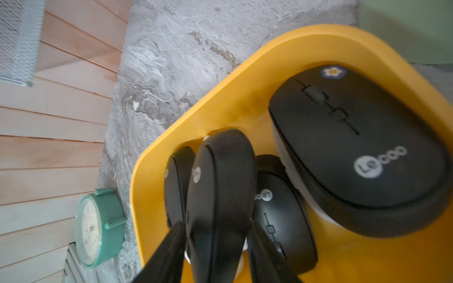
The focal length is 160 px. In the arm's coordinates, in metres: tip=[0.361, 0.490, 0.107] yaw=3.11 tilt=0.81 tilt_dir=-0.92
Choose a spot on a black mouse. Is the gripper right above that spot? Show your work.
Black mouse: pixel (220, 184)
Going straight down, the gripper lands at: (218, 229)
Error right in the image ≈ 0.009 m
Error up in the image ≈ 0.027 m
Image right, in the arm's axes = (cos(yaw), sin(yaw)) = (cos(3.11), sin(3.11)) = (-1.000, 0.032)
Image up, in the arm's axes = (-sin(yaw), cos(yaw)) = (-0.032, -1.000)
Move = error right * image right + error up * image up = 0.009 * (-1.000, 0.032) + 0.027 * (-0.032, -1.000) = (-0.010, -0.027) m
New position = tip + move = (0.361, 0.490) + (-0.010, -0.027) = (0.351, 0.463) m
Distance to move = sqrt((-0.010)^2 + (-0.027)^2) = 0.029 m
Lined up (within 0.02 m)? 0.029 >= 0.02, so no
